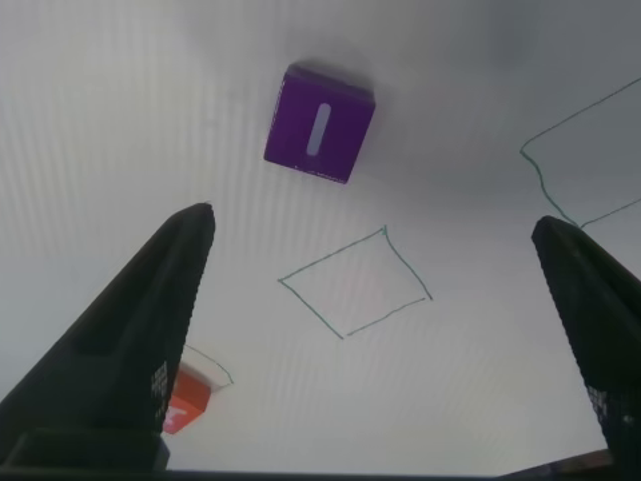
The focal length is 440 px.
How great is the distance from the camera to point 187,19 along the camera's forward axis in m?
0.140

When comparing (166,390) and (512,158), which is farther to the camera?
(512,158)

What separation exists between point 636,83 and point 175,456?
0.301 m

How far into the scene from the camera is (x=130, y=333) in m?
0.082

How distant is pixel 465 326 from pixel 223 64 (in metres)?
0.153

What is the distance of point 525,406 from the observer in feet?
0.758

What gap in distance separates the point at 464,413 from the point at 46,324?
0.222 metres

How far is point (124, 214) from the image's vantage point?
0.588 feet

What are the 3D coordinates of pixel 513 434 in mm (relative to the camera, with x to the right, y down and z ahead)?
(112, 113, 244)

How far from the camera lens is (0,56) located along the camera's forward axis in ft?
0.490

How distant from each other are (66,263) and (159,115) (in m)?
0.086

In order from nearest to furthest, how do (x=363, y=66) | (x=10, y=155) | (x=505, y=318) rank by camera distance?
(x=363, y=66)
(x=10, y=155)
(x=505, y=318)

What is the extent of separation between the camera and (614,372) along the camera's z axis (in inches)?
3.37

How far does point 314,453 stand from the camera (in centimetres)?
26.3

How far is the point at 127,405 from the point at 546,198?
158 mm

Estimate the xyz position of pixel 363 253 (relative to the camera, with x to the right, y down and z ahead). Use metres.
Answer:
(0.019, 0.005, 0.183)

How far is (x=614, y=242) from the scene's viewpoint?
174mm

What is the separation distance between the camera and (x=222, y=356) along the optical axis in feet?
0.726

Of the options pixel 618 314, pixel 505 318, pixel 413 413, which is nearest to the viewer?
pixel 618 314

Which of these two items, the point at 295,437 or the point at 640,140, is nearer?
the point at 640,140

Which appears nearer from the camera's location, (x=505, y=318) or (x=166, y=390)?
(x=166, y=390)

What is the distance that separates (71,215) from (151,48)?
0.259 feet

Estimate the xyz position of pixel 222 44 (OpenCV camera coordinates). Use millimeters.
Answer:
(-32, -64, 143)
